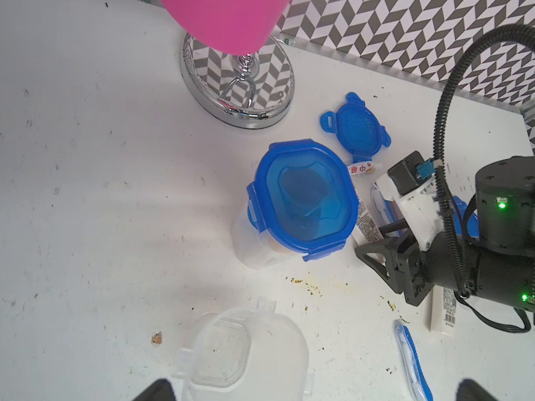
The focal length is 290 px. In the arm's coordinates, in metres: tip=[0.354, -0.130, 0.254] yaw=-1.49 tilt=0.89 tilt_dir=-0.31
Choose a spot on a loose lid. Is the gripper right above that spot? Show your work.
Loose lid: at (356, 127)
Spot straight below the gripper: (205, 349)
Offset right in the image ≈ 0.196 m
Offset up in the image ≈ 0.299 m
Image right, in the arm's axes = (cos(yaw), sin(yaw)) = (cos(-1.49), sin(-1.49)) = (0.081, -0.997)
Image up, in the arm's axes = (-sin(yaw), cos(yaw)) = (0.997, 0.081)
Move = offset right × image right + offset up × image up = 0.196 × (0.081, -0.997) + 0.299 × (0.997, 0.081) = (0.314, -0.171) m
New position = tip + move = (0.354, -0.130) + (0.314, -0.171) = (0.668, -0.301) m
Length of the move = √(0.314² + (-0.171)²) = 0.358 m
Lined up (within 0.02 m)? 0.358 ≥ 0.02, so no
